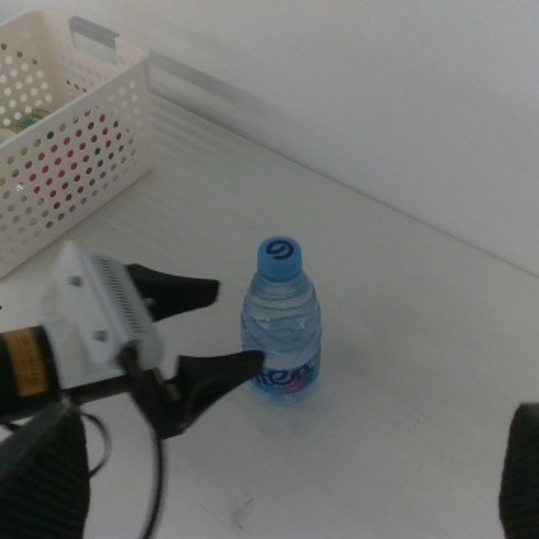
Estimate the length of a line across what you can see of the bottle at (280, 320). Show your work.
Actual size ≈ 6.1 cm
Endpoints: (241, 320), (320, 320)
Apparent size = 320 − 241 = 79 px
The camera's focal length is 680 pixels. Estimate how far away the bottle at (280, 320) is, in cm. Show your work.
Distance from the camera = focal length × actual size ÷ apparent size = 680 × 6.1 ÷ 79 = 52.5 cm
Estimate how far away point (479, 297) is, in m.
0.658
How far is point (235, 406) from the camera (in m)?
0.582
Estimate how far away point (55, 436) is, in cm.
10.2
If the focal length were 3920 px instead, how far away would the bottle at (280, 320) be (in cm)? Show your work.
Distance from the camera = focal length × actual size ÷ apparent size = 3920 × 6.1 ÷ 79 = 302.7 cm
